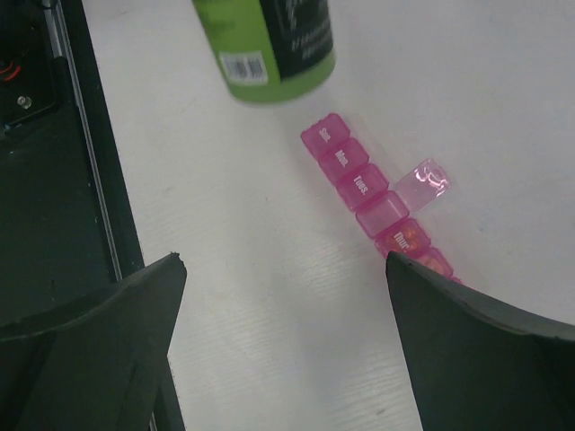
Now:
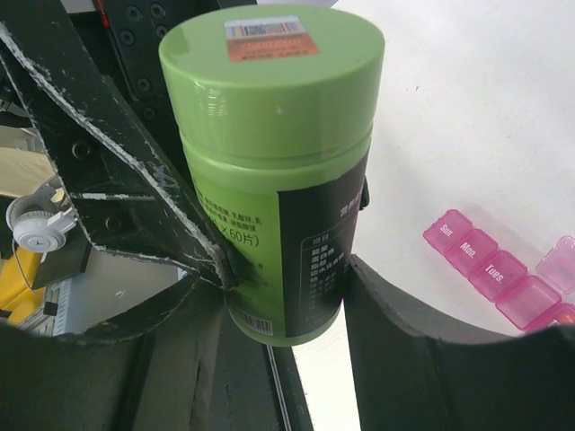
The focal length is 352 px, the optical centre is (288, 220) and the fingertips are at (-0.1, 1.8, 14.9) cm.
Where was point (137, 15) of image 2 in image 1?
out of view
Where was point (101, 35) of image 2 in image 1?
out of view
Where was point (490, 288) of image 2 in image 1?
[353, 199]
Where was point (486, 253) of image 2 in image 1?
[357, 164]
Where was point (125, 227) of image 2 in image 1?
out of view
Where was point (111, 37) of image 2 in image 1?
out of view
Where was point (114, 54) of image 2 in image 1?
out of view
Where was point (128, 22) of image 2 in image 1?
out of view
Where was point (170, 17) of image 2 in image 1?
out of view
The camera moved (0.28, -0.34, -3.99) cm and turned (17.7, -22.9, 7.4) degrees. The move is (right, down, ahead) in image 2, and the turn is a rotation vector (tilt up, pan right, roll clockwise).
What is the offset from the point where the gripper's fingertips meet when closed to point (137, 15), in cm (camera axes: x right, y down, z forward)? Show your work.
Same point in image 1: out of view, so can't triangulate
Estimated depth ≈ 13.3 cm
Right of the camera = (x - centre x) · depth / focal length = (137 - 288) · 13.3 / 352 = -5.7 cm
Down from the camera = (y - centre y) · depth / focal length = (15 - 220) · 13.3 / 352 = -7.7 cm
Offset = (right, down, depth) - fingertips = (-5.7, -7.7, 13.3) - (-0.1, 1.8, 14.9) = (-5.6, -9.5, -1.6) cm
Between the fingers? no
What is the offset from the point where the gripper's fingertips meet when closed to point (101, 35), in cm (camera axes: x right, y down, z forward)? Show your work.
Same point in image 1: out of view, so can't triangulate
Estimated depth ≈ 13.1 cm
Right of the camera = (x - centre x) · depth / focal length = (101 - 288) · 13.1 / 352 = -7.0 cm
Down from the camera = (y - centre y) · depth / focal length = (35 - 220) · 13.1 / 352 = -6.9 cm
Offset = (right, down, depth) - fingertips = (-7.0, -6.9, 13.1) - (-0.1, 1.8, 14.9) = (-6.9, -8.7, -1.8) cm
Between the fingers? no
